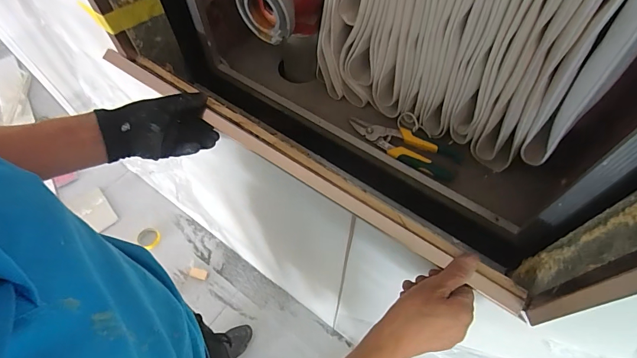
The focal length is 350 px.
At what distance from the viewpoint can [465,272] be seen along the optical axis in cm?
36.9

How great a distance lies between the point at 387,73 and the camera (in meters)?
0.583

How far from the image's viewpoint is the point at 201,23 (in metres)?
0.613

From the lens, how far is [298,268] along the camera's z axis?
2.986ft

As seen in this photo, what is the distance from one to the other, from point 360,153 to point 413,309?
0.300 metres

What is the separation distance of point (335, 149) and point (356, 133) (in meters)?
0.049

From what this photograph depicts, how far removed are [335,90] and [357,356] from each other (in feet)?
1.553

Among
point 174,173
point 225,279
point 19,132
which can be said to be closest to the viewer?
point 19,132

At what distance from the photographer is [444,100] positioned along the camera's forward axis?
0.558 metres

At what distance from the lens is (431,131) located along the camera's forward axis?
60.4cm

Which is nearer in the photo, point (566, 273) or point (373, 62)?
point (566, 273)

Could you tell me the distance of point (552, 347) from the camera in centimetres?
37.0

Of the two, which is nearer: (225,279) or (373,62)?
(373,62)

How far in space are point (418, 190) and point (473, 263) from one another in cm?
19.4

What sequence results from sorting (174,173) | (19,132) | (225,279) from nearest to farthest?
(19,132), (174,173), (225,279)

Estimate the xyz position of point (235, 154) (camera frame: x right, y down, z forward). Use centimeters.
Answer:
(-13.7, -4.0, 57.2)

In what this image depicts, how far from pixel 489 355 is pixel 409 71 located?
1.456 ft

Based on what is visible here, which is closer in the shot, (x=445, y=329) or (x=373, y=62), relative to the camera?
(x=445, y=329)

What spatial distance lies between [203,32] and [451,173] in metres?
0.498

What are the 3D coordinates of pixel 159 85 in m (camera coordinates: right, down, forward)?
(-0.251, -0.147, 0.548)

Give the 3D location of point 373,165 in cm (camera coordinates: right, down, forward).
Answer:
(9.2, -2.3, 58.4)

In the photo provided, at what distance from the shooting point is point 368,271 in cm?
58.2

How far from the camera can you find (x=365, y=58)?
625 millimetres
